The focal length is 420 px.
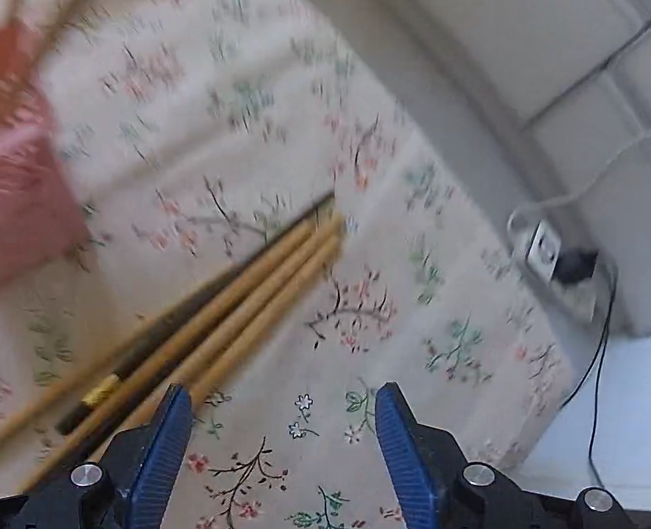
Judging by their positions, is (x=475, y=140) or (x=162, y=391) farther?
(x=475, y=140)

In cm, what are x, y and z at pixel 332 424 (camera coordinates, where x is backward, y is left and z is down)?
(-21.0, -0.4, 8.3)

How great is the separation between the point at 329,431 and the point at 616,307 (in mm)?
678

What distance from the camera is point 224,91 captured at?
0.815ft

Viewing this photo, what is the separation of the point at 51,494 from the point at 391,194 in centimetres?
24.4

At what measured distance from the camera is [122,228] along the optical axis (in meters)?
0.202

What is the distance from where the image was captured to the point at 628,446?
39.7cm

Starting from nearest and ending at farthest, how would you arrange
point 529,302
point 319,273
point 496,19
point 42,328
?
point 42,328
point 319,273
point 529,302
point 496,19

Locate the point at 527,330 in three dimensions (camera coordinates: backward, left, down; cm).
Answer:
(-27.6, -14.5, 4.4)

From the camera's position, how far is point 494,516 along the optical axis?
63mm

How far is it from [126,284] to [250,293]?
0.064 m

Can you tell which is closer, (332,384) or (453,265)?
(332,384)

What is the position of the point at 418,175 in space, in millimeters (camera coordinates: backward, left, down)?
(-279, -64, -60)

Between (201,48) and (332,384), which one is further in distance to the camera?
(201,48)

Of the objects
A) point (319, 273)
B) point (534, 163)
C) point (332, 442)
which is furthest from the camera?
point (534, 163)

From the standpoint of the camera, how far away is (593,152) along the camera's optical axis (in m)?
0.559

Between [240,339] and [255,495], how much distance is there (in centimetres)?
8.0

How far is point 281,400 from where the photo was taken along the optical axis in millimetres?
205

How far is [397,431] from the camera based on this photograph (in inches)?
3.86

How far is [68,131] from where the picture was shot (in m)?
0.206

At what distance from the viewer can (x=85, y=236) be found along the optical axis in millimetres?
189

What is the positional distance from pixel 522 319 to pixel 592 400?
44.2 cm

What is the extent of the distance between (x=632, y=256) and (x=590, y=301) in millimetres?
123
